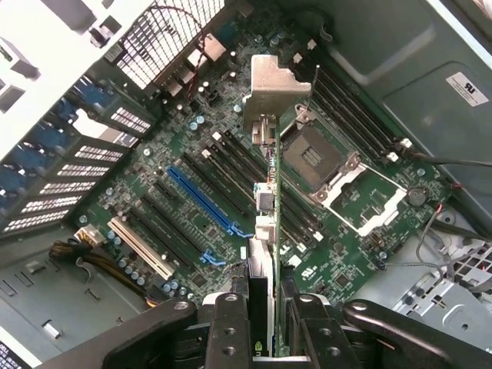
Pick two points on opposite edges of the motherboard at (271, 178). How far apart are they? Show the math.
Real size: about 30.5 cm
Edge pixels: (164, 291), (358, 88)
Size in the image = sqrt((358 - 164)^2 + (291 - 88)^2) = 281 px
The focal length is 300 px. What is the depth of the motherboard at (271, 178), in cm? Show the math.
Depth = focal length * real size / size in the image = 300 * 30.5 / 281 = 32.6 cm
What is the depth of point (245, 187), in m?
0.33
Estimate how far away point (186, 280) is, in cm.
33.0
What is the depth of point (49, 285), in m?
0.24
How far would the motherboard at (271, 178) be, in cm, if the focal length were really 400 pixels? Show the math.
Depth = focal length * real size / size in the image = 400 * 30.5 / 281 = 43.4 cm
